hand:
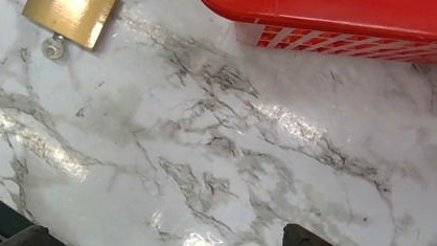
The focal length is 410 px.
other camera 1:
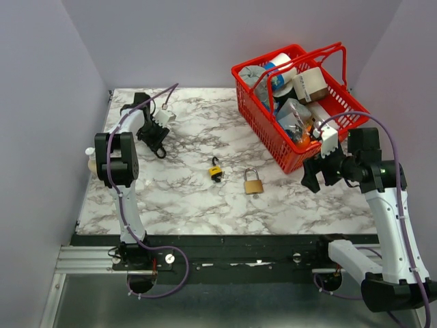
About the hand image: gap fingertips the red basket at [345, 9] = 9cm
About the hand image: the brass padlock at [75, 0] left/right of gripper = left
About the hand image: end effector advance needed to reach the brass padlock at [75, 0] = 24cm
